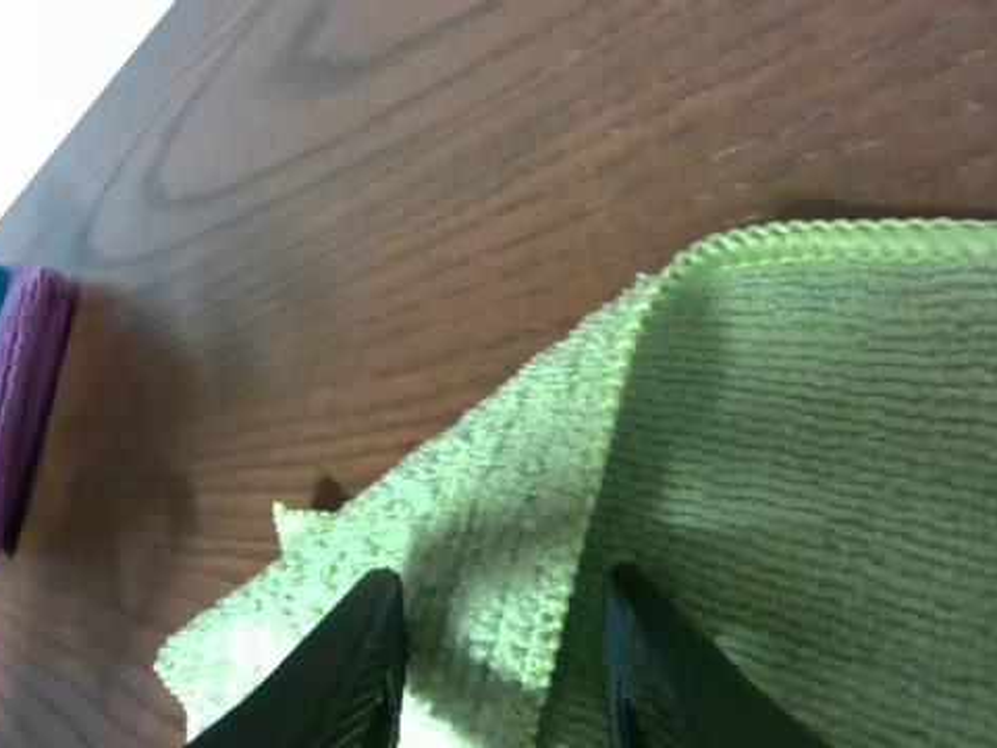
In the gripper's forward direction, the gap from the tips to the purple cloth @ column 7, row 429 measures 195 millimetres.
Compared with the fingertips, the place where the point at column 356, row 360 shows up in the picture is higher.
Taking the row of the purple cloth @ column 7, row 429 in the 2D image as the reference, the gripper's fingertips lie below it.
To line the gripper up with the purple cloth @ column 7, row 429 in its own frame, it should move 227 millimetres left and 81 millimetres down.
